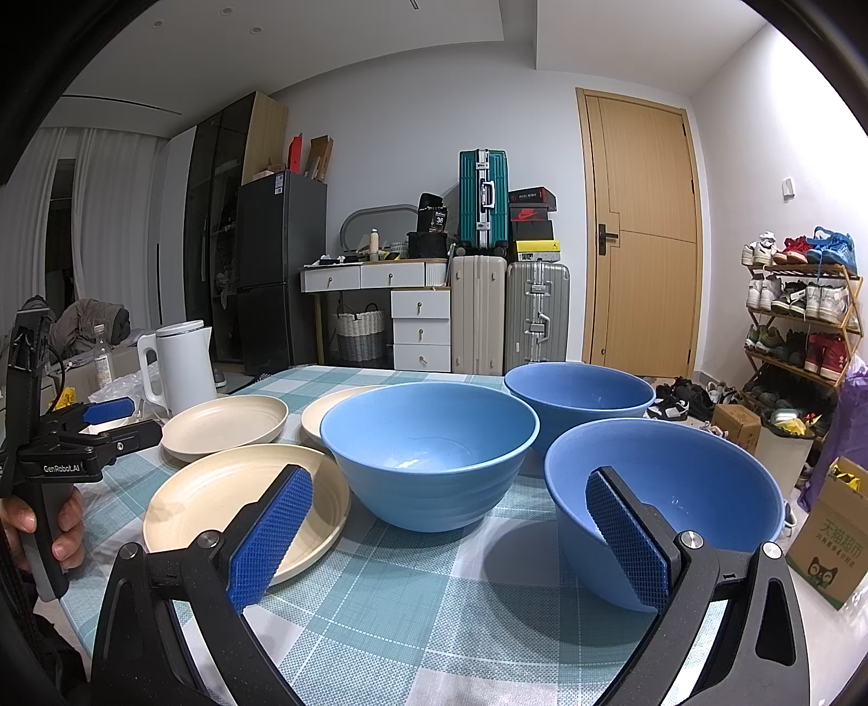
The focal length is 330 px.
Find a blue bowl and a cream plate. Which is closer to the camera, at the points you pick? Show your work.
Blue bowl: pixel (441, 452), depth ≈ 36.1 cm
Cream plate: pixel (203, 496), depth ≈ 25.8 cm
Compare the depths: 25.8 < 36.1
Closer to the camera: cream plate
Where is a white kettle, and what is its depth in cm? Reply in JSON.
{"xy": [179, 346], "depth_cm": 61.9}
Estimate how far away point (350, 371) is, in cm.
77.5
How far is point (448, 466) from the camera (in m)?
0.353
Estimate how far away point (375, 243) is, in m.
2.076
